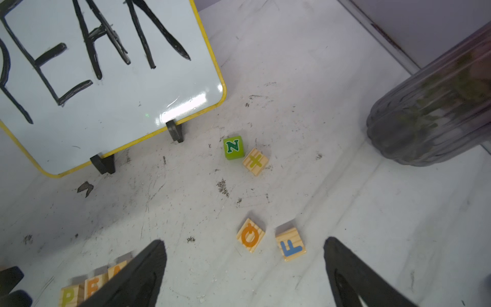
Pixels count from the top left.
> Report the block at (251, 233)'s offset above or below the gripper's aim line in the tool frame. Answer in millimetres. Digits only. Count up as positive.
-111
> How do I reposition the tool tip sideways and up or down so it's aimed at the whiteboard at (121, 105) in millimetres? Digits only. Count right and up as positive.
(-195, +25)
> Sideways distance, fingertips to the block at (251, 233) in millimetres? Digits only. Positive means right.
+11
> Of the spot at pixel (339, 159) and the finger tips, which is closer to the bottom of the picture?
the finger tips
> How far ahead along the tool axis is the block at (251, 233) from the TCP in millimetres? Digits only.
99
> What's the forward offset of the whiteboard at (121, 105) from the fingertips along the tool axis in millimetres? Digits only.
211
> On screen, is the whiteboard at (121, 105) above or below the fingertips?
above
